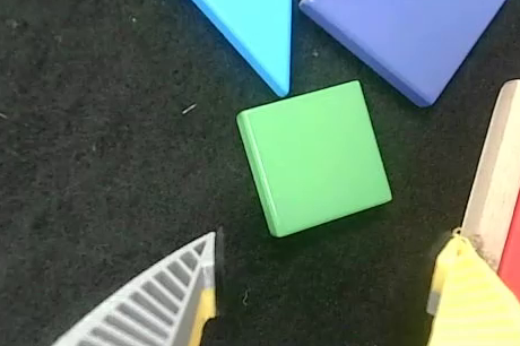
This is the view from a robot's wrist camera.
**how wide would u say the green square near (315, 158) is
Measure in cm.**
3.6 cm

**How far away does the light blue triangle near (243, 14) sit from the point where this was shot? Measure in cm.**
13.6 cm

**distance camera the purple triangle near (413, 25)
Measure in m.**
0.144 m

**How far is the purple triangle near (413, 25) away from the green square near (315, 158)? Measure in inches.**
1.8 in

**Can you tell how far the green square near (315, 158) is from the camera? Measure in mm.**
139 mm

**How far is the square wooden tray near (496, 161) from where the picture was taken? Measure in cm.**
15.1 cm

